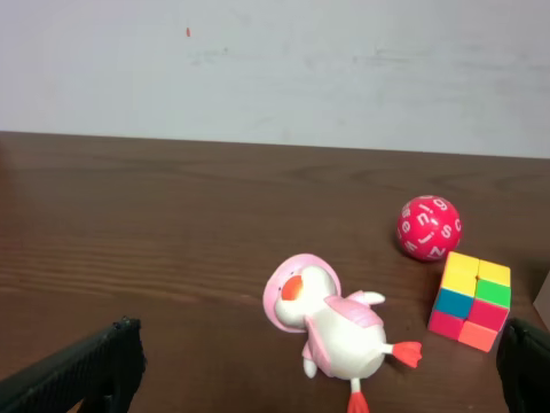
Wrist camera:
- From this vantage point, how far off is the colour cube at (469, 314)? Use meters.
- 0.278 meters
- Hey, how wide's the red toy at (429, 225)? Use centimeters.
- 5.8 centimeters
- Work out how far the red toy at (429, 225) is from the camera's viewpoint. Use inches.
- 13.6 inches
